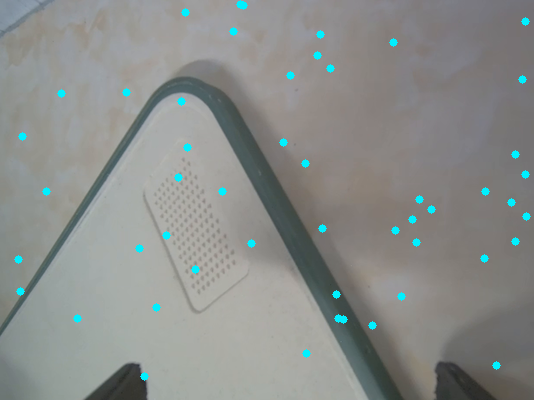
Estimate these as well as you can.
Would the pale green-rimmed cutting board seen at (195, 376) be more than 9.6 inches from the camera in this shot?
No.
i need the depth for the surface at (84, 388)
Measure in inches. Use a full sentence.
The estimated depth of the surface at (84, 388) from the camera is 8.7 inches.
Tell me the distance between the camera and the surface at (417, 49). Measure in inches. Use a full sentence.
The z-distance from the camera to the surface at (417, 49) is 3.8 inches.
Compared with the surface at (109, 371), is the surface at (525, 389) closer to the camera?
Yes.
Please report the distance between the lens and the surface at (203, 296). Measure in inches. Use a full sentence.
The z-distance from the camera to the surface at (203, 296) is 6.0 inches.
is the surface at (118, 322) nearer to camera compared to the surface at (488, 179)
No.
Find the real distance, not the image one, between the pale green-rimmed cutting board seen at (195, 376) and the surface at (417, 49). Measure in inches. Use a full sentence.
The estimated distance from the surface at (417, 49) to the pale green-rimmed cutting board seen at (195, 376) is 6.9 inches.
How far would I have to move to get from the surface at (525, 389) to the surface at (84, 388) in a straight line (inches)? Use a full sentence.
The vector from the surface at (525, 389) to the surface at (84, 388) has a length of 10.2 inches.
